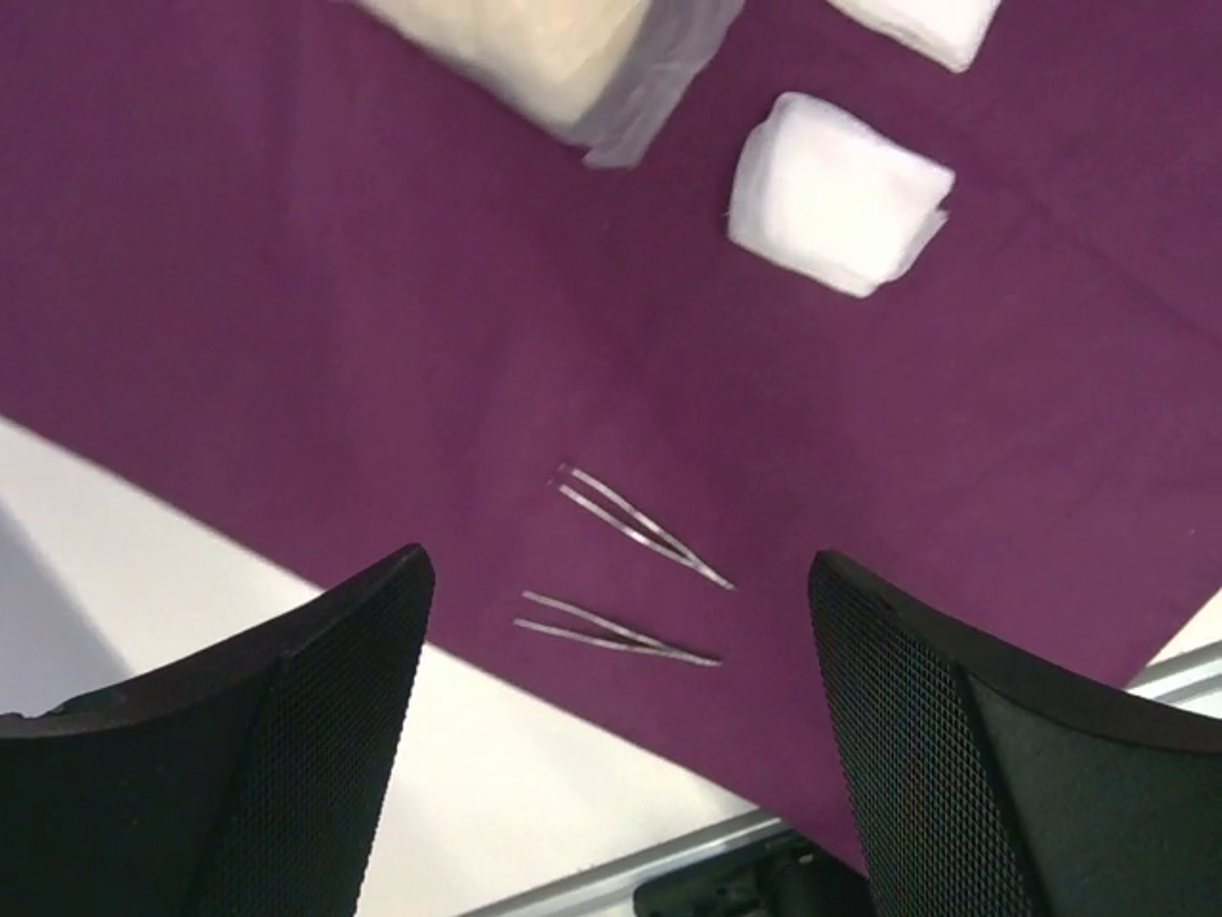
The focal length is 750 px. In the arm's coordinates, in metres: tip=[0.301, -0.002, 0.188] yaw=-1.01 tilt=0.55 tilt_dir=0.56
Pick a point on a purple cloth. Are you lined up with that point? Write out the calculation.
Purple cloth: at (316, 295)
Spot straight below the gripper: (622, 386)
Error right in the picture ~ -0.123 m
Error up in the picture ~ 0.039 m
Picture right, in the arm's axes = (cos(yaw), sin(yaw)) = (cos(-1.01), sin(-1.01)) = (0.532, -0.847)
Picture up, in the arm's axes = (-sin(yaw), cos(yaw)) = (0.847, 0.532)
Move = error right * picture right + error up * picture up = -0.123 * (0.532, -0.847) + 0.039 * (0.847, 0.532) = (-0.032, 0.125) m
Goal = tip + move = (0.301, -0.002) + (-0.032, 0.125) = (0.269, 0.123) m
Distance to move = sqrt((-0.032)**2 + 0.125**2) = 0.129 m
Lined up (within 0.02 m)? 0.129 >= 0.02, so no
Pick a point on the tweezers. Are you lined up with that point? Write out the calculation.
Tweezers: at (652, 535)
Spot straight below the gripper: (622, 386)
Error right in the picture ~ 0.014 m
Error up in the picture ~ -0.069 m
Picture right, in the arm's axes = (cos(yaw), sin(yaw)) = (cos(-1.01), sin(-1.01)) = (0.532, -0.847)
Picture up, in the arm's axes = (-sin(yaw), cos(yaw)) = (0.847, 0.532)
Move = error right * picture right + error up * picture up = 0.014 * (0.532, -0.847) + (-0.069) * (0.847, 0.532) = (-0.051, -0.049) m
Goal = tip + move = (0.301, -0.002) + (-0.051, -0.049) = (0.250, -0.051) m
Distance to move = sqrt((-0.051)**2 + (-0.049)**2) = 0.071 m
Lined up (within 0.02 m)? 0.071 >= 0.02, so no
